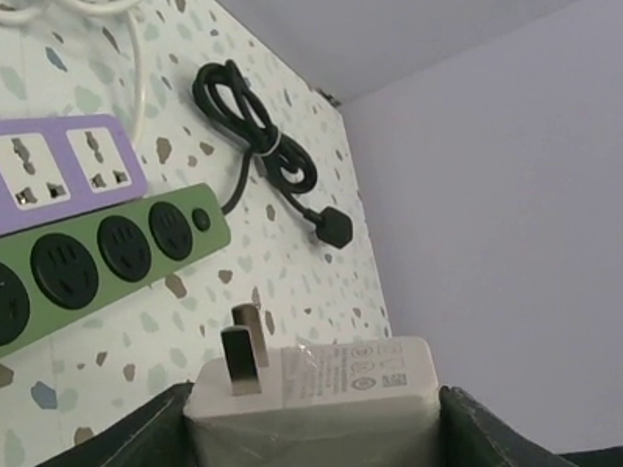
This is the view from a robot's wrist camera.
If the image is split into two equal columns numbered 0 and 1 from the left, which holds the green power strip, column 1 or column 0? column 0
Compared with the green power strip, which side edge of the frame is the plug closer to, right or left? right
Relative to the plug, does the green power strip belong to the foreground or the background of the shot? the background
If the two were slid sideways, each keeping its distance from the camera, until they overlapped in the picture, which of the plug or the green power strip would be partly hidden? the green power strip
